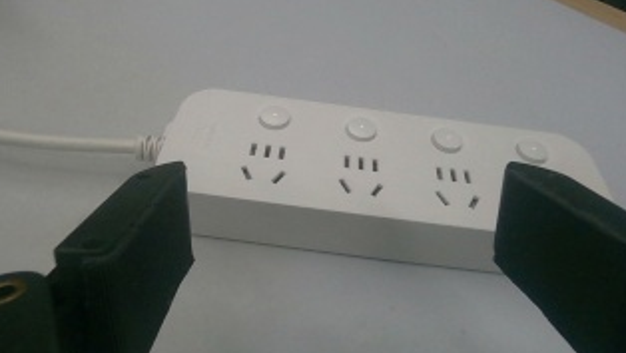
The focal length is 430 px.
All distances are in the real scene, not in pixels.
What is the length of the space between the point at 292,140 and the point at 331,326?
8.1 centimetres

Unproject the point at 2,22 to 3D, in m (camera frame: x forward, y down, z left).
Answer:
(0.282, -0.105, 0.212)

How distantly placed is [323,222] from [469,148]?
3.24 inches

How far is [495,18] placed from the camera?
1.234 ft

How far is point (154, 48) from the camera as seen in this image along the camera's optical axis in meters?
0.284

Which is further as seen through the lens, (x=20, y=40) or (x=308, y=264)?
(x=20, y=40)

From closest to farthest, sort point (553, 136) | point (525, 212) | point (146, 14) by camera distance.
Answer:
point (525, 212) → point (553, 136) → point (146, 14)

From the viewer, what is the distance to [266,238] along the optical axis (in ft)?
0.627

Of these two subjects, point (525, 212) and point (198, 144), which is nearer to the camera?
point (525, 212)

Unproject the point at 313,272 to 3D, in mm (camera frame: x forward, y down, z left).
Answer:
(191, 42, 0)

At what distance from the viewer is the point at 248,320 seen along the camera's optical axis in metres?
0.173

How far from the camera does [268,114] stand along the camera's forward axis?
0.206 m

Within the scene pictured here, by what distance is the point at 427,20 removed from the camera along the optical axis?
1.178 feet

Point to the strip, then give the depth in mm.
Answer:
(369, 184), 187 mm

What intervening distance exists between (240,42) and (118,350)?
10.47 inches

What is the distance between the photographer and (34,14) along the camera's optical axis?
292 mm

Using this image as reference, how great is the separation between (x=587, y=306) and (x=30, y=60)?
0.996 ft

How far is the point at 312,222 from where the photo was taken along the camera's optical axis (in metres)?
0.181
